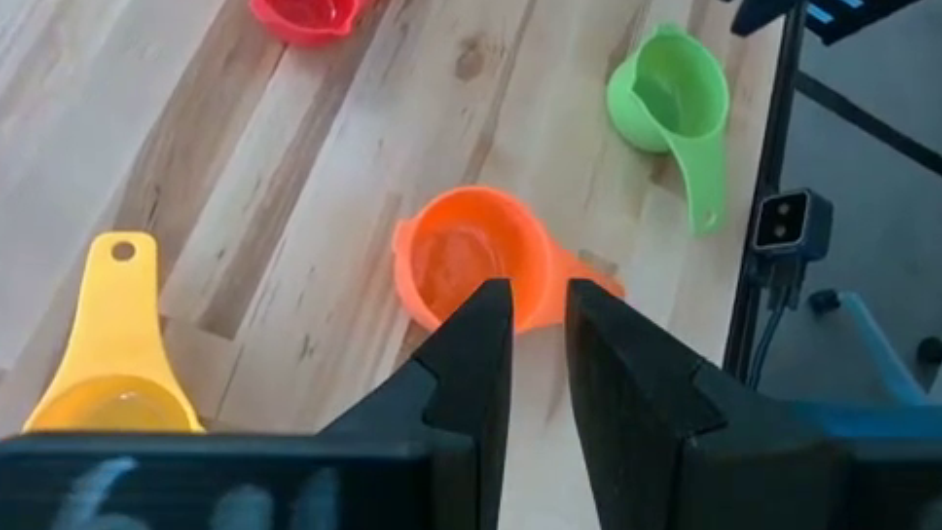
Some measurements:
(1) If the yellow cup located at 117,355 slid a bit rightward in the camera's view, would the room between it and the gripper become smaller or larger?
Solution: smaller
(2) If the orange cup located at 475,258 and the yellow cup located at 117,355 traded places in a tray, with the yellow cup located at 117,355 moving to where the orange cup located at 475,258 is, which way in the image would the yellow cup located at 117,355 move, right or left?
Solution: right
